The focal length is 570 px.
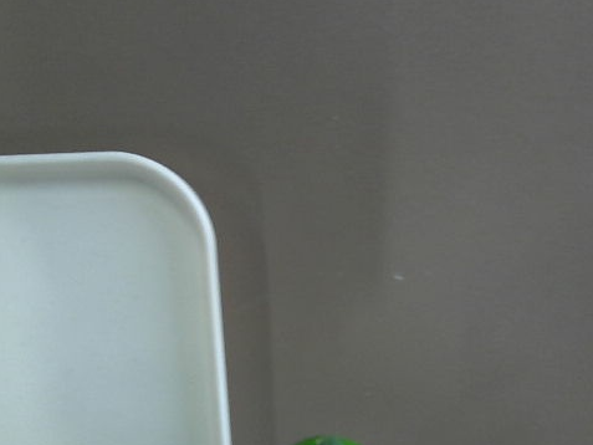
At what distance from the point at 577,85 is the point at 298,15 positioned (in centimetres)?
9.8

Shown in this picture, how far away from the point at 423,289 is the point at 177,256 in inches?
3.66

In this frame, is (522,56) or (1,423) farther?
(1,423)

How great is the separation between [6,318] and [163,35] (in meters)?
0.125

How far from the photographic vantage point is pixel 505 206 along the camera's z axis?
209 millimetres

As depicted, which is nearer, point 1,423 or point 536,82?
point 536,82

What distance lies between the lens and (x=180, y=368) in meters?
0.221

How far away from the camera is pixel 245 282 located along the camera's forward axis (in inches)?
8.53

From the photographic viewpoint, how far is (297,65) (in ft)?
0.671

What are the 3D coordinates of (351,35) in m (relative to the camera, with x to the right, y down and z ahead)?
(0.019, -0.064, 0.203)

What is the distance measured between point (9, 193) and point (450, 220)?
164 millimetres

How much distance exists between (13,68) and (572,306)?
22.3 centimetres

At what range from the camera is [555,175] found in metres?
0.207

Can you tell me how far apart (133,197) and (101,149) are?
0.069 feet

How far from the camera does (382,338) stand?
21.8 cm

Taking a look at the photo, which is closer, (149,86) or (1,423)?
(149,86)

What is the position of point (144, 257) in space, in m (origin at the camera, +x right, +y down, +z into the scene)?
(-0.057, 0.013, 0.215)

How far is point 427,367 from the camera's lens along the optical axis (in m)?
0.219

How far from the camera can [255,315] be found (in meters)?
0.218

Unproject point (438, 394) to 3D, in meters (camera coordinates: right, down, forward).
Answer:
(0.055, 0.067, 0.221)

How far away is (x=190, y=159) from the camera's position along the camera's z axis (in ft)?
0.691
